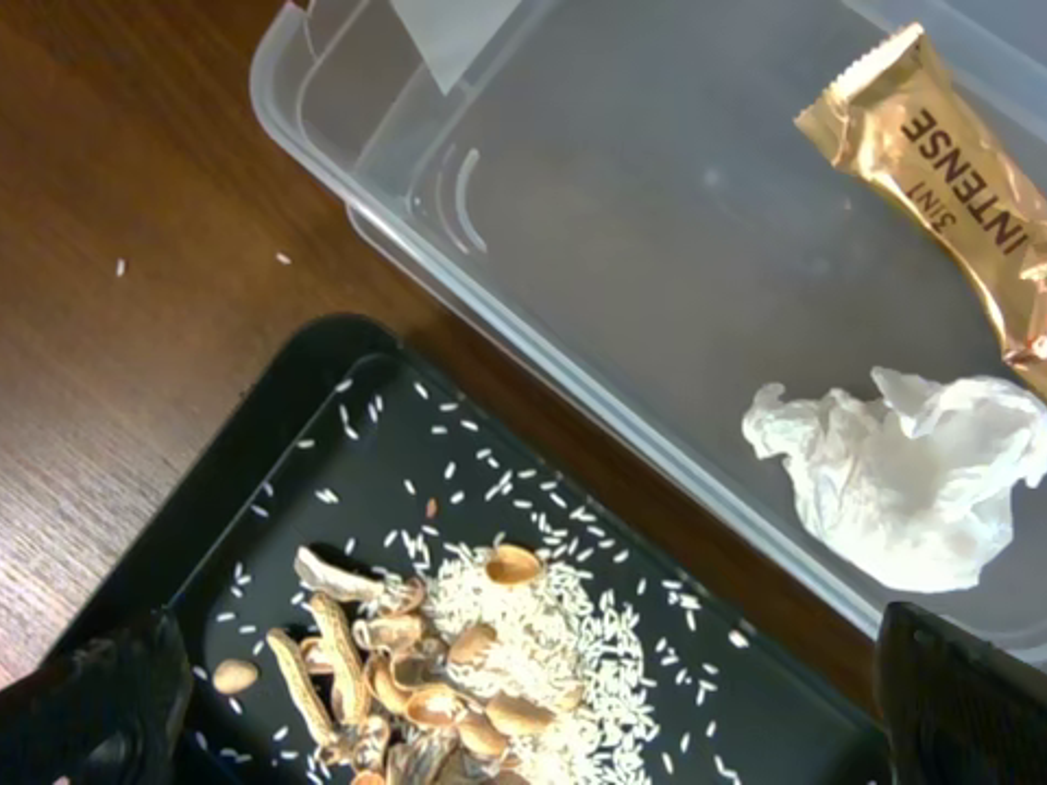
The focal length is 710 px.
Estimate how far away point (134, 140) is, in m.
0.294
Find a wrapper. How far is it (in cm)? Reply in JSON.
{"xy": [1015, 262], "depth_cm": 22.5}
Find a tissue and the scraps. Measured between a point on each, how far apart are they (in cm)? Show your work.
Tissue: pixel (906, 467), depth: about 20.4 cm
Scraps: pixel (428, 657), depth: about 26.2 cm
Offset across the image: about 16.5 cm
Depth offset = 26.2 - 20.4 = 5.8 cm
Total distance = sqrt(offset across the image^2 + depth offset^2) = sqrt(16.5^2 + 5.8^2) = 17.5 cm
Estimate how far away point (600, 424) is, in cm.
26.7
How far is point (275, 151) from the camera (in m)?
0.287
